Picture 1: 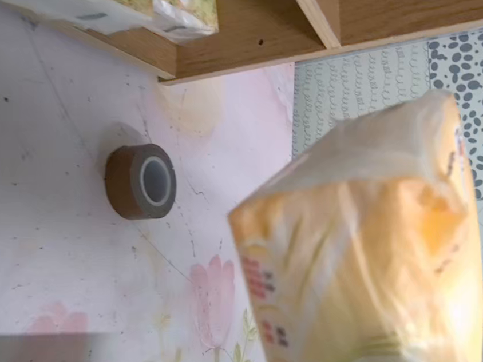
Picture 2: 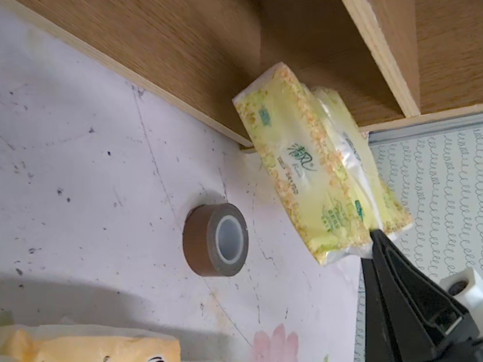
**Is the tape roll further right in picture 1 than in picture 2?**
No

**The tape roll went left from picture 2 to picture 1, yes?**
Yes

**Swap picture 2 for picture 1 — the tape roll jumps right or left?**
Left

